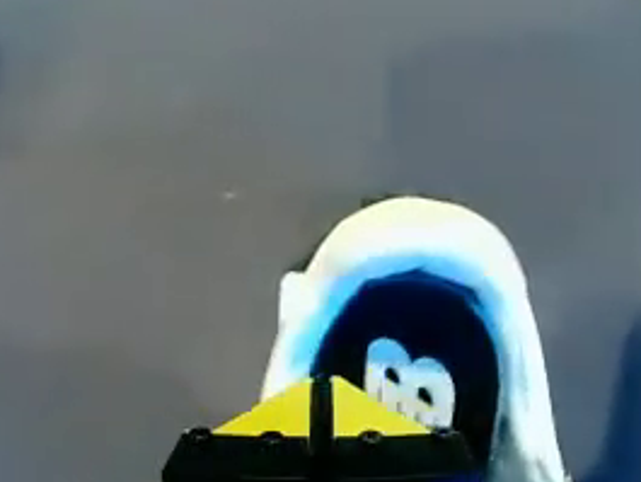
For the log: distance between the spot at x=247, y=236 and the spot at x=547, y=308 (cm)?
=> 14.7
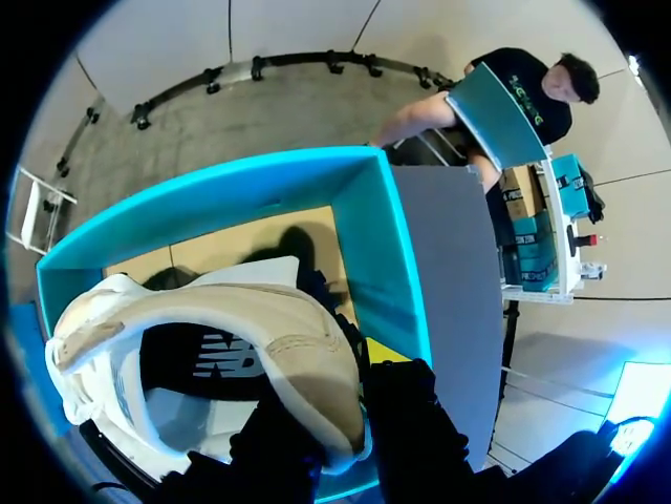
For the log: distance between the spot at x=535, y=217 and the spot at x=314, y=211 (cm)?
=> 123.3
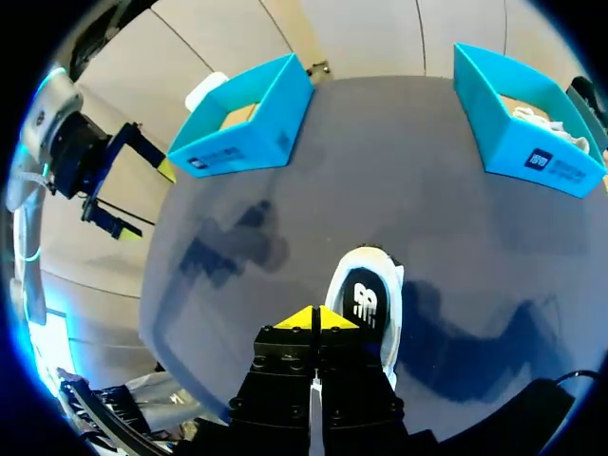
For the log: distance between the spot at x=155, y=247 and the spot at x=188, y=134 (cm)?
=> 41.9
